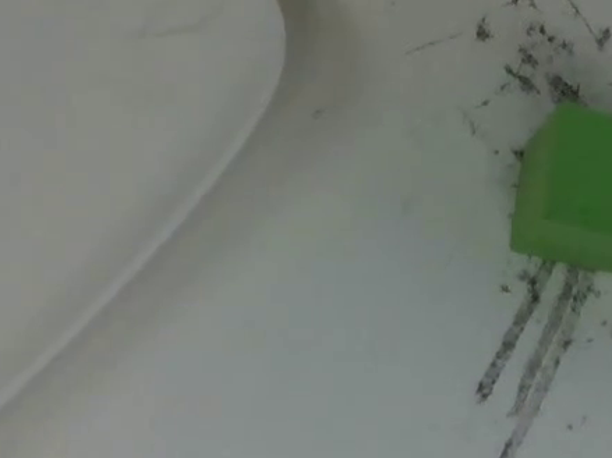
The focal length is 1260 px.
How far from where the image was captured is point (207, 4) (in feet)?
1.154

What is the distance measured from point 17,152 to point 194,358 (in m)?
0.069

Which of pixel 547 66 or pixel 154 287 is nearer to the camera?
pixel 154 287

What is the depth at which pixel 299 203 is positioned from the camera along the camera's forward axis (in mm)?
359

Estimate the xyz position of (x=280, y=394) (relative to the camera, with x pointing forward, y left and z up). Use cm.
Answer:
(34.4, 0.7, -4.5)

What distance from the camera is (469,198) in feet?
1.200

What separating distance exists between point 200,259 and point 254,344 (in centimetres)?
2.7

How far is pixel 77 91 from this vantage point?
0.355 metres

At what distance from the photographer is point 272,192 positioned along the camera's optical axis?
1.179 feet

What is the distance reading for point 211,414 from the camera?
0.340m

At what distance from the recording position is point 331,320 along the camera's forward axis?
1.152 ft

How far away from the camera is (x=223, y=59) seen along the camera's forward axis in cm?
34.6

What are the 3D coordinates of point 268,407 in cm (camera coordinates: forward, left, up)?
(34.2, 1.0, -4.8)

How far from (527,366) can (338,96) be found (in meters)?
0.094

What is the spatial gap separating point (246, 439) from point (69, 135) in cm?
9.2

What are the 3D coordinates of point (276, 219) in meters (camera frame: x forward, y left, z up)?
(0.357, 0.008, 0.003)

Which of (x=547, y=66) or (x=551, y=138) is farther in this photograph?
(x=547, y=66)

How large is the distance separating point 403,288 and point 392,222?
0.064 feet

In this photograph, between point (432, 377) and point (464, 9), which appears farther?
point (464, 9)

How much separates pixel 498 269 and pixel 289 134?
7.0 cm

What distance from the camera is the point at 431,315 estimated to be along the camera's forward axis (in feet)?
1.164
